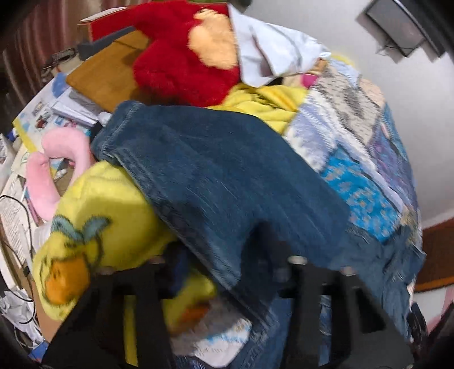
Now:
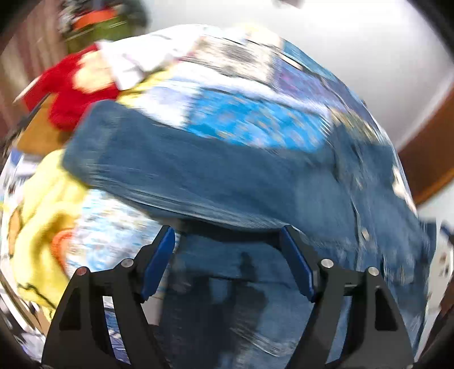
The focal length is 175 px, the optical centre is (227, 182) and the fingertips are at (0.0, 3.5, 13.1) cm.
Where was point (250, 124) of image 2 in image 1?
[355, 199]
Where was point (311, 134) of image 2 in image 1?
[386, 226]
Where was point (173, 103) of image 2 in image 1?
[315, 150]
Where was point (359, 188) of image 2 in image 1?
[392, 282]
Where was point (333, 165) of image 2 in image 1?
[389, 260]
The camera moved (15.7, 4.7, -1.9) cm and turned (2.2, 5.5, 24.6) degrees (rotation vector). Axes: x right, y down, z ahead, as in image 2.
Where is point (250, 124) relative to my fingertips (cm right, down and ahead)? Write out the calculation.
In image 1: (355, 199)
Lens distortion: too large to triangulate
Depth ~ 28.6 cm
Right of the camera ~ 3.9 cm
Down from the camera ~ -10.0 cm
From the fingertips = (right, down, depth) - fingertips = (3.9, -10.0, 28.6) - (0.0, 3.5, 13.1) = (3.9, -13.5, 15.5) cm
Is that point where the fingertips would close? no
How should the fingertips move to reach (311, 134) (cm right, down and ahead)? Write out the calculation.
In image 1: (386, 226)
Lens distortion: too large to triangulate
Depth ~ 28.6 cm
Right of the camera ~ 15.4 cm
Down from the camera ~ -8.8 cm
From the fingertips = (right, down, depth) - fingertips = (15.4, -8.8, 28.6) - (0.0, 3.5, 13.1) = (15.4, -12.3, 15.5) cm
Is that point where the fingertips would close? no
